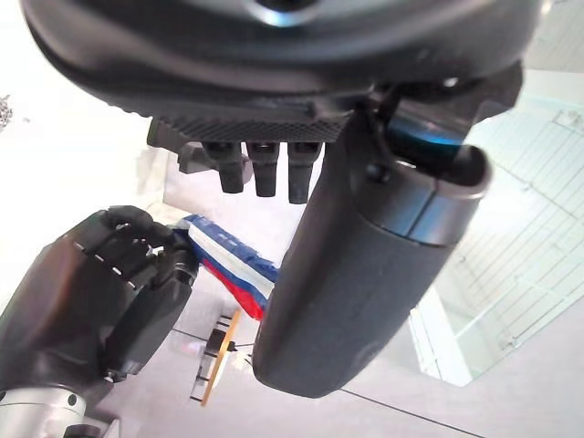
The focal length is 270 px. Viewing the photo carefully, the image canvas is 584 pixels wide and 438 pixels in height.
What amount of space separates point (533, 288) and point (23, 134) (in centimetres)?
105.0

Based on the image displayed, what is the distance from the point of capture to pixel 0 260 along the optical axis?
0.407 meters

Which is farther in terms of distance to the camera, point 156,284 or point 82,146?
point 82,146

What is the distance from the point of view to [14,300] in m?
0.200

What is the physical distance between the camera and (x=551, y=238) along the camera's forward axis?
24.53 inches

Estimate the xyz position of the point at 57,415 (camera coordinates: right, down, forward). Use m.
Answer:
(-0.146, 0.117, 0.169)

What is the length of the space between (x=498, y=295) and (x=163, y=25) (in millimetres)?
877

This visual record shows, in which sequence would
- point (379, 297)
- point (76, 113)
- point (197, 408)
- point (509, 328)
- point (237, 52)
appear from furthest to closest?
point (197, 408), point (509, 328), point (76, 113), point (379, 297), point (237, 52)

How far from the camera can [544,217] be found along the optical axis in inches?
24.33

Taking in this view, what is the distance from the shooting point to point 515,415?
0.803 m

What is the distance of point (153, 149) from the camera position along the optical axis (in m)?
0.496

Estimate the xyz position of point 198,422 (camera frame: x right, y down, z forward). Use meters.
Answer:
(-0.384, 0.790, 1.122)

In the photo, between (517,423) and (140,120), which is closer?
(140,120)

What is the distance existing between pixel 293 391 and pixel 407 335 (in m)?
0.763

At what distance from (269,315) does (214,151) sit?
0.086 metres

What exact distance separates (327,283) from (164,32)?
57 millimetres

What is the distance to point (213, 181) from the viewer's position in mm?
592

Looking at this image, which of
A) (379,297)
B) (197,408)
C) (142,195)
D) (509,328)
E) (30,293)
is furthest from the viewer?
(197,408)

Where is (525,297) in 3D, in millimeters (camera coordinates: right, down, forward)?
(578, 175, 687)

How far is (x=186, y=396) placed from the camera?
1.043 m

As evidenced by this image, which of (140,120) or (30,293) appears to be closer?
(30,293)

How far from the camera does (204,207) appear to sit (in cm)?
62.9

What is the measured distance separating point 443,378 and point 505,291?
33.0 centimetres
